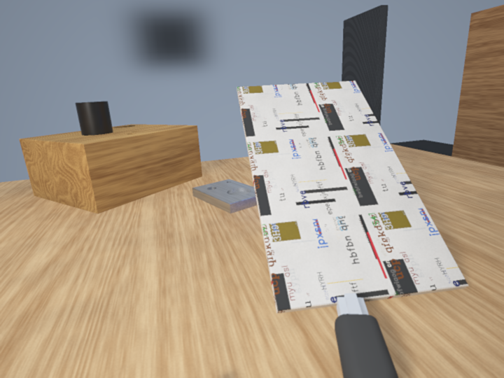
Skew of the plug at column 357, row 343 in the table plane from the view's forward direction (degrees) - 8°
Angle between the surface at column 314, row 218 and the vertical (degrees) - 54°
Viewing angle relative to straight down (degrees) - 73°
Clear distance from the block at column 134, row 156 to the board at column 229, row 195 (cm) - 4.7 centimeters
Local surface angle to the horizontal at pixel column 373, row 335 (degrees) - 4°
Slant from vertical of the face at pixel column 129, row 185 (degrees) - 0°
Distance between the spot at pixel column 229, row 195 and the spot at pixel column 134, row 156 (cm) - 10.9 centimeters
